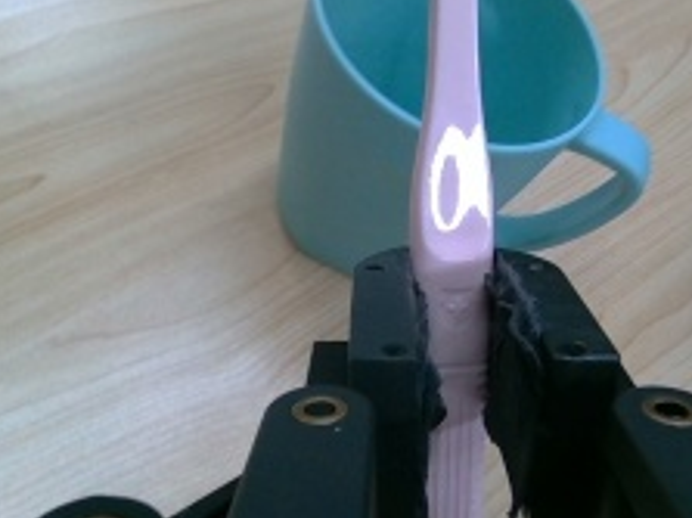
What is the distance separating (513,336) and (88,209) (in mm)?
196

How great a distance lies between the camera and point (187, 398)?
0.222 m

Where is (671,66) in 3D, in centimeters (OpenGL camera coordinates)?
(18.4, 10.8, -37.5)

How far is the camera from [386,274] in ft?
0.312

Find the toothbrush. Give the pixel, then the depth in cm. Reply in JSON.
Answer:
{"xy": [457, 178], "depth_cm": 9.0}

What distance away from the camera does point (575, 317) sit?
0.269 ft

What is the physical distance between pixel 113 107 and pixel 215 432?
5.17 inches

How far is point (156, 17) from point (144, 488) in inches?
7.51

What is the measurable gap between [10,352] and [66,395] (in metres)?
0.022

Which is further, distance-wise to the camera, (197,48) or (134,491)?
(197,48)

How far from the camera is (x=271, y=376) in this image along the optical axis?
0.233 metres

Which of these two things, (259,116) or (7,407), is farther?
(259,116)

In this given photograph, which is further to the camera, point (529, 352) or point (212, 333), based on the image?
point (212, 333)

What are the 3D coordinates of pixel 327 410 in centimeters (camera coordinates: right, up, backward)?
(-0.2, -1.7, -7.4)

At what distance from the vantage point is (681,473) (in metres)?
0.061

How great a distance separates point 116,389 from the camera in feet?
0.715

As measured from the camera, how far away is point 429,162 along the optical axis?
3.55 inches

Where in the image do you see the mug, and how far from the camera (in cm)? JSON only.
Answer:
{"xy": [395, 128], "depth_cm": 17.2}

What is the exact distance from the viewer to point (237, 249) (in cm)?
25.2
